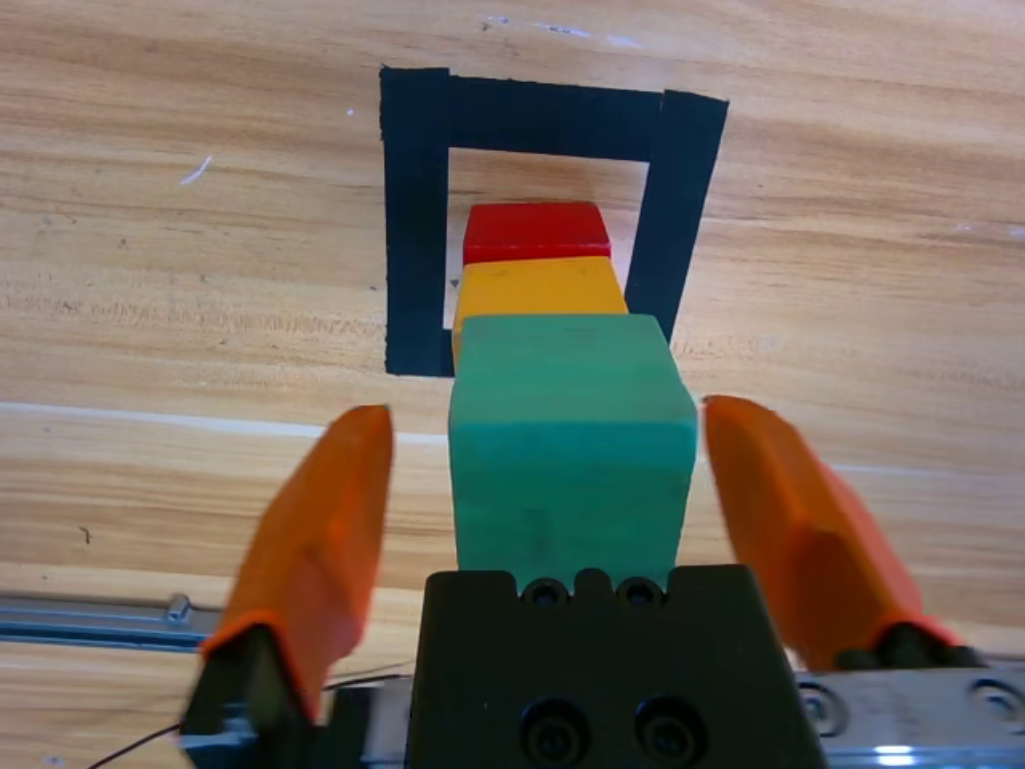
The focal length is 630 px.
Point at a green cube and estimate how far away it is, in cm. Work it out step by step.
Location: (574, 415)
Opposite edges: (451, 453), (694, 450)
Size in pixels = √((694 − 451)² + (453 − 450)²) = 243 px
Actual size ≈ 4.1 cm
Distance from the camera = focal length × actual size ÷ size in pixels = 630 × 4.1 ÷ 243 = 10.6 cm
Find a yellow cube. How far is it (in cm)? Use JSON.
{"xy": [574, 284], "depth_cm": 15.4}
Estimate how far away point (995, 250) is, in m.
0.208
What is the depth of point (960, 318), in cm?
22.1
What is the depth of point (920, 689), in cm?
7.2
